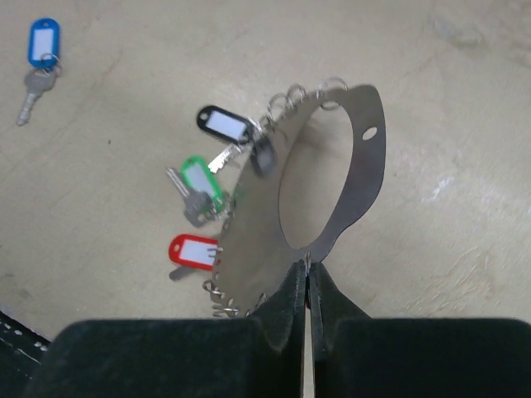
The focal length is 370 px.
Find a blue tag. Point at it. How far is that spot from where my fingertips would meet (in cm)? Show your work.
Where the fingertips would meet: at (308, 265), depth ≈ 14.8 cm
Blue tag: at (44, 41), depth ≈ 29.9 cm
Forward = object depth - fingertip depth = 29.9 - 14.8 = 15.1 cm
Right of the fingertips ≈ -22.0 cm
Down from the fingertips ≈ -15.8 cm
Total distance = √(forward² + right² + down²) = √(15.1² + (-22.0)² + (-15.8)²) = 31.0 cm
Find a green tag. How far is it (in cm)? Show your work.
Position in the image: (197, 176)
Edge pixels: (187, 158), (218, 212)
Span in the image = √((218 - 187)² + (212 - 158)²) = 62 px
Actual span ≈ 4.9 cm
Depth = focal length · actual span / span in the image = 370 · 4.9 / 62 = 29.2 cm
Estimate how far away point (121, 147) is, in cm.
28.5
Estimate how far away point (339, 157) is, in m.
0.280
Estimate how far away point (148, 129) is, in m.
0.288
